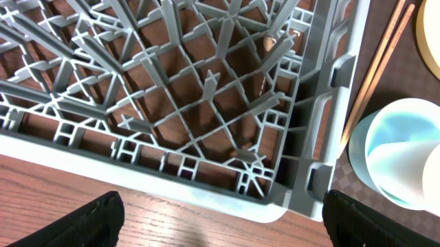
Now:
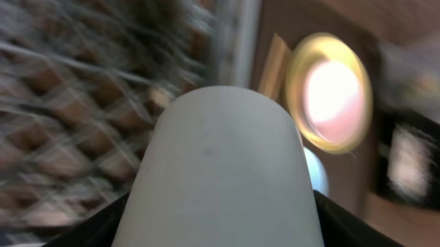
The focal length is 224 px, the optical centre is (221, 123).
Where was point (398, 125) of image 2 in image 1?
out of view
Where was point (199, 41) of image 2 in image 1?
out of view
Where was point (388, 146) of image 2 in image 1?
out of view
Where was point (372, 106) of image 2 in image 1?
out of view
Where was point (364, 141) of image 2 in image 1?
out of view
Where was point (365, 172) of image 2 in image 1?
out of view
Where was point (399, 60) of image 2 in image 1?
out of view
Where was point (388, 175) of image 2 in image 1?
out of view
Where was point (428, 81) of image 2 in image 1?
out of view
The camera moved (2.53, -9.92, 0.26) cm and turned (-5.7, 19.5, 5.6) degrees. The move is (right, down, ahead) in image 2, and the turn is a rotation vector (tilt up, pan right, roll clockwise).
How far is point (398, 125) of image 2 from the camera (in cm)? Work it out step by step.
Same point in image 1: out of view, so can't triangulate
Depth by eye ~ 47.8 cm
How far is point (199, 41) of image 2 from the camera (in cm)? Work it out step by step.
Same point in image 1: out of view, so can't triangulate
Depth by eye ~ 28.4 cm
